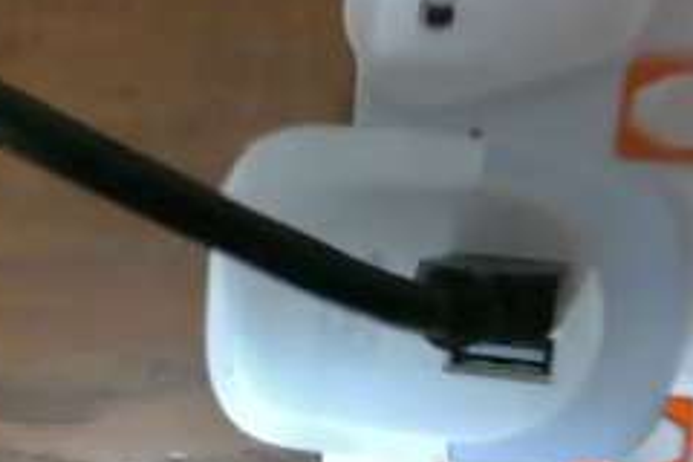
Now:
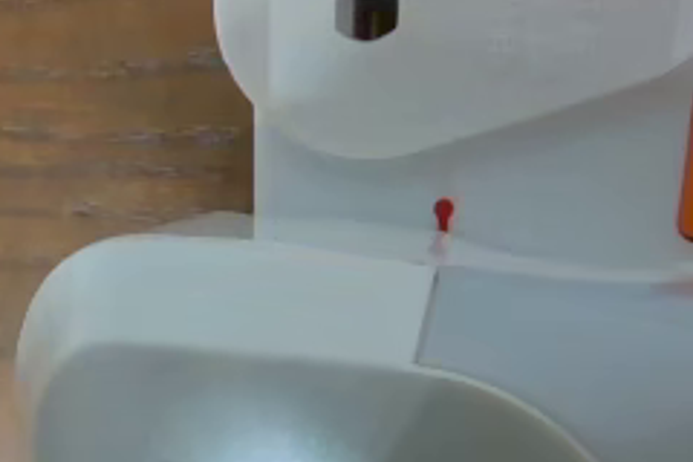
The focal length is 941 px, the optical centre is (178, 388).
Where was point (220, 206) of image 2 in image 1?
hidden
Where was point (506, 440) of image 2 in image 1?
[525, 224]
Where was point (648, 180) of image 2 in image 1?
[596, 119]
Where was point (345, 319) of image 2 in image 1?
[436, 166]
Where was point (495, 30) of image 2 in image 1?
[512, 27]
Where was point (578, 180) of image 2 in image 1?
[556, 118]
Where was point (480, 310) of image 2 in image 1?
[510, 163]
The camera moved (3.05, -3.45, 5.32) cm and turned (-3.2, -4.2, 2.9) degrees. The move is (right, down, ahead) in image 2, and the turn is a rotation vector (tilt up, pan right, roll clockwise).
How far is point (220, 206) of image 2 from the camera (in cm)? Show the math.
Same point in image 1: hidden, so can't triangulate
Depth by eye ≈ 13.3 cm
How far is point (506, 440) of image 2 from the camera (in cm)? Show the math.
Same point in image 1: (525, 224)
Lens distortion: small
Corrected for the turn = (525, 224) rotated by (3.2, 4.2, -2.9) degrees = (600, 143)
Disparity in y = 143 − 440 = -297 px
Pixels from centre = 143 − 388 = -245 px
Depth = (focal length × move down − pixels from centre × move ahead) / disparity = (941 × (-3.45) − (-245) × 5.32) / (-297) = (-3246.45 − (-1303.4)) / (-297) = -1943.05 / (-297) = 6.5 cm
